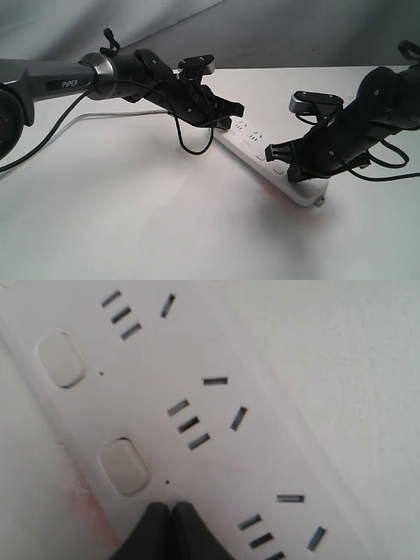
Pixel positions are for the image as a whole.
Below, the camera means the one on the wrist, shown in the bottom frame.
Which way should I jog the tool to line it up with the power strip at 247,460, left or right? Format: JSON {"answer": "right"}
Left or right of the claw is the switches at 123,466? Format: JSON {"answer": "left"}
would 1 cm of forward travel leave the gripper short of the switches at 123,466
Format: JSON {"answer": true}
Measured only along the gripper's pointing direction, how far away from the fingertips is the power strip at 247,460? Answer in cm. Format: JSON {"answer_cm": 1.2}
